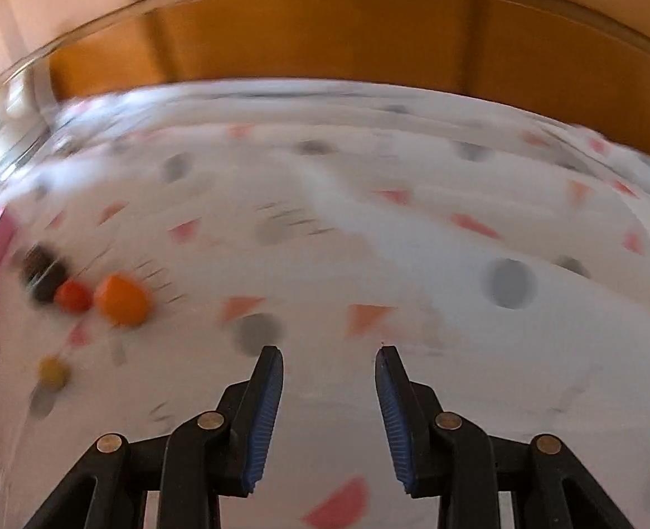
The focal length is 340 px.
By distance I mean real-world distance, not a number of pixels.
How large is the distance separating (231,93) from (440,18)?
26.0cm

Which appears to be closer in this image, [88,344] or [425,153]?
[88,344]

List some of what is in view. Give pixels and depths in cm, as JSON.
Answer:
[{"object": "orange", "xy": [122, 300], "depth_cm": 20.2}]

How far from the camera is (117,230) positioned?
0.283 meters

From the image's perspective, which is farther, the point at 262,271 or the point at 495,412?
the point at 262,271

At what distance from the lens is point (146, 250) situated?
26.6 centimetres

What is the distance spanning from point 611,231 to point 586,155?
8.9 cm

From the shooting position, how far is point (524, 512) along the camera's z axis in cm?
5.2

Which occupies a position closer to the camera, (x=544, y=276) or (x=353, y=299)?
(x=544, y=276)

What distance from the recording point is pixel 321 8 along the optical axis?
291 mm

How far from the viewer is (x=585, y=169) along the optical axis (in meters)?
0.252

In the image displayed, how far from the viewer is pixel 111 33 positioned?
342mm

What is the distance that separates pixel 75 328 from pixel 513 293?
32.3 centimetres

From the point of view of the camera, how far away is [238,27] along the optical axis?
1.064 ft

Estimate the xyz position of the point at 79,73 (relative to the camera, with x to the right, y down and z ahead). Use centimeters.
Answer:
(-41.7, -32.4, 40.3)

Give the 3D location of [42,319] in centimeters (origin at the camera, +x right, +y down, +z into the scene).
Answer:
(-25.3, 4.9, 22.6)

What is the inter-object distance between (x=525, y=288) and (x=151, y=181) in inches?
13.52

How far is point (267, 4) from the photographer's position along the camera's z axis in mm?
297
